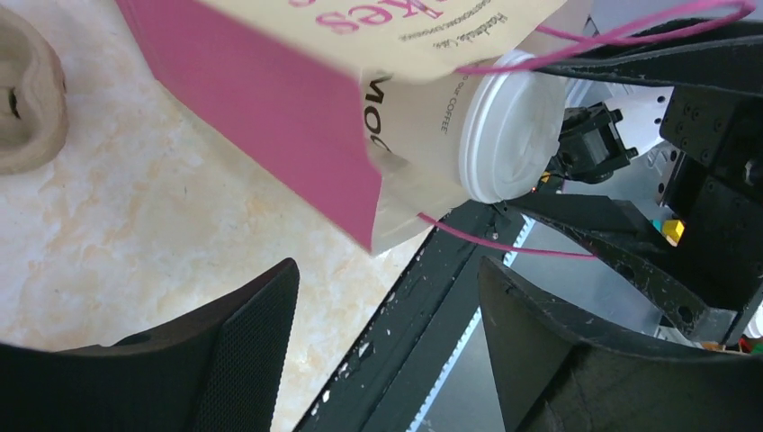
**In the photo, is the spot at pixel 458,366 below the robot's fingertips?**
yes

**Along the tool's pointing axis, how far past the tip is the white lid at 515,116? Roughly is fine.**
4 in

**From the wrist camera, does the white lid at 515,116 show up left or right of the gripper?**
right

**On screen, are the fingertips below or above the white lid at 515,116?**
below

